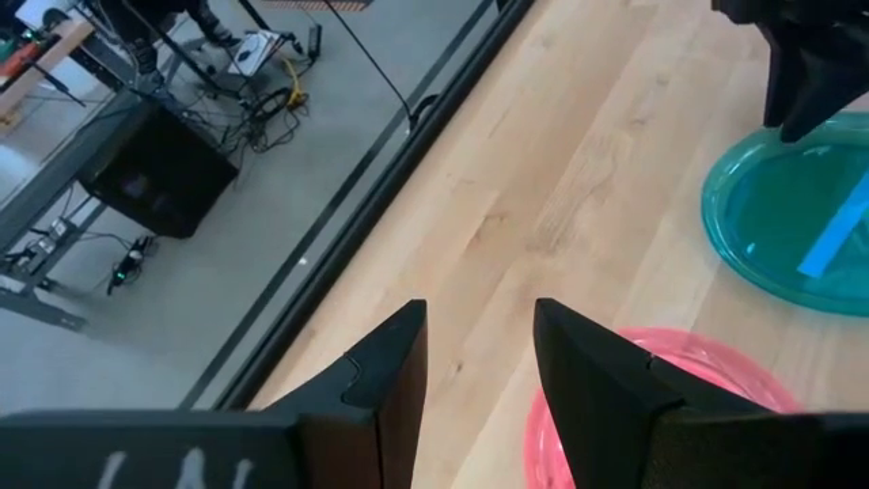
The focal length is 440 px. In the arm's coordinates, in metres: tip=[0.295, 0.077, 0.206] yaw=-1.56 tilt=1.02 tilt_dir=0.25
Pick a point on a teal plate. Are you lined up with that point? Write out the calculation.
Teal plate: at (785, 190)
Where the gripper would land if lowered straight down: (579, 469)
Offset right in the picture ≈ 0.175 m
Offset up in the picture ≈ 0.166 m
Picture right, in the arm's axes = (cos(yaw), sin(yaw)) = (cos(-1.56), sin(-1.56)) = (0.011, -1.000)
Picture up, in the arm's axes = (-sin(yaw), cos(yaw)) = (1.000, 0.011)
Move = offset right × picture right + offset up × picture up = 0.175 × (0.011, -1.000) + 0.166 × (1.000, 0.011) = (0.168, -0.173) m
New position = tip + move = (0.295, 0.077) + (0.168, -0.173) = (0.463, -0.096) m
Distance to move = √(0.168² + (-0.173)²) = 0.241 m
Lined up (within 0.02 m)? 0.241 ≥ 0.02, so no
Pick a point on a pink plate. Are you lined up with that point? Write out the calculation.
Pink plate: at (693, 352)
Where the gripper would land if lowered straight down: (579, 469)
Offset right in the picture ≈ 0.084 m
Offset up in the picture ≈ 0.063 m
Picture right, in the arm's axes = (cos(yaw), sin(yaw)) = (cos(-1.56), sin(-1.56)) = (0.011, -1.000)
Picture up, in the arm's axes = (-sin(yaw), cos(yaw)) = (1.000, 0.011)
Move = offset right × picture right + offset up × picture up = 0.084 × (0.011, -1.000) + 0.063 × (1.000, 0.011) = (0.064, -0.083) m
New position = tip + move = (0.295, 0.077) + (0.064, -0.083) = (0.359, -0.006) m
Distance to move = √(0.064² + (-0.083)²) = 0.105 m
Lined up (within 0.02 m)? 0.105 ≥ 0.02, so no
